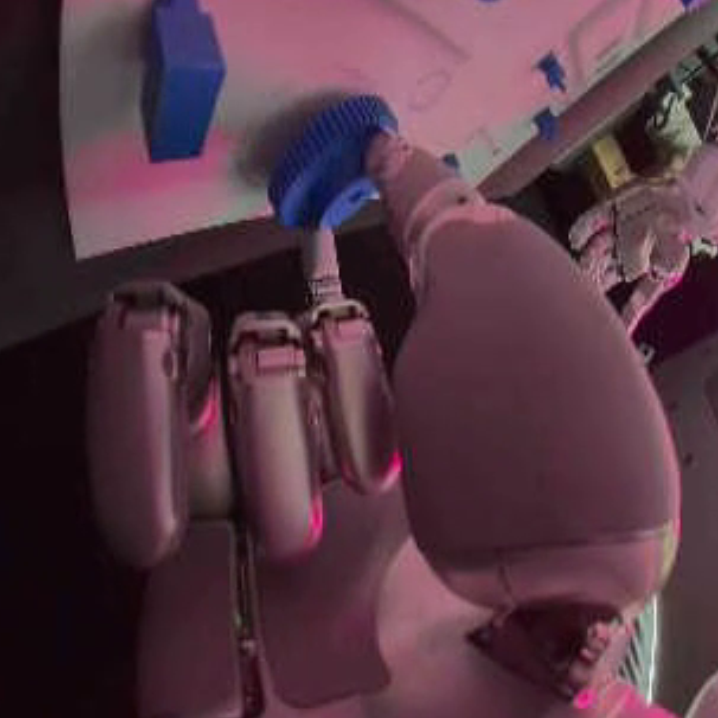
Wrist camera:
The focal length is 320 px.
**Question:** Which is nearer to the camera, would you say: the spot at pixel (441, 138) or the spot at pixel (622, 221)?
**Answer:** spot at pixel (441, 138)

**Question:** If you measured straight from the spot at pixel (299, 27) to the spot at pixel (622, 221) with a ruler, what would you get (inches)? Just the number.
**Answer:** 12.7

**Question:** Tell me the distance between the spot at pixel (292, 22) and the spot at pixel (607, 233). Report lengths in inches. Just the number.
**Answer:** 12.6

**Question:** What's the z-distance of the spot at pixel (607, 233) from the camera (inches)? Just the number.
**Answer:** 9.6

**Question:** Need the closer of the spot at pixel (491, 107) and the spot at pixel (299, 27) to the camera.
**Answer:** spot at pixel (299, 27)

